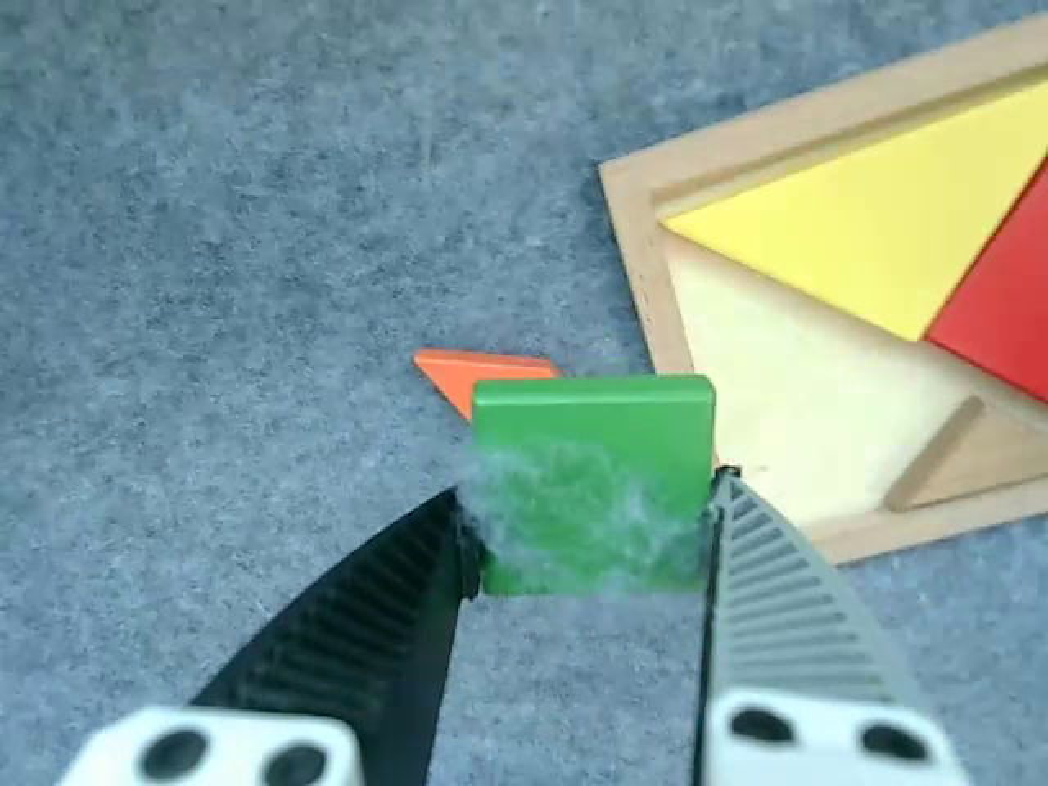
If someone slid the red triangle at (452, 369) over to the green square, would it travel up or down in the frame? down
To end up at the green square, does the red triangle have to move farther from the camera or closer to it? closer
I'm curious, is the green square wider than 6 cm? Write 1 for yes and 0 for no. 0
